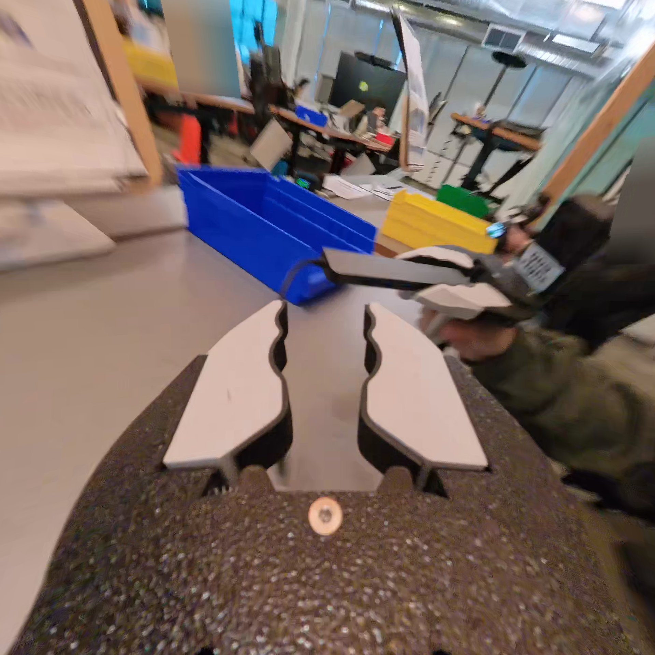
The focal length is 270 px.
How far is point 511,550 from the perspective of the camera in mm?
45

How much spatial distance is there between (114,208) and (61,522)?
1.621 feet

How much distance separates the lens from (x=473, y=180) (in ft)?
8.478

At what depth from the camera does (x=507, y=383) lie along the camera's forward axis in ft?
1.029

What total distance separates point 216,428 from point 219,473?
0.011m

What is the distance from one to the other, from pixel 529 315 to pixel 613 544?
24.4 centimetres

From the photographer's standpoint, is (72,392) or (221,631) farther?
(72,392)

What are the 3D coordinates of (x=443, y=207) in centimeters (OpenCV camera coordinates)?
(36.2, -37.4, 85.9)

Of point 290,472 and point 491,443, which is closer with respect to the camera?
point 491,443

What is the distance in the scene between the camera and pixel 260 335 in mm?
101

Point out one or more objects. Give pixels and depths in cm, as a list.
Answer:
- blue bin (255, 227): 39.0 cm
- hub (383, 271): 20.3 cm
- grey table (106, 336): 28.3 cm

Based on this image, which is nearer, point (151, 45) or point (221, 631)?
point (221, 631)

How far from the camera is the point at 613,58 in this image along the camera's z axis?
3.959 meters

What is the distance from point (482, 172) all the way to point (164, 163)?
3058 millimetres

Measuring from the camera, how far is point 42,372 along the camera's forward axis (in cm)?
23.7

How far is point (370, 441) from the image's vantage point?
73mm

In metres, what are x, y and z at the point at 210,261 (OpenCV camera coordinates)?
(-0.190, -0.107, 0.446)

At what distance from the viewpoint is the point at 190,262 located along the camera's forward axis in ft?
1.402
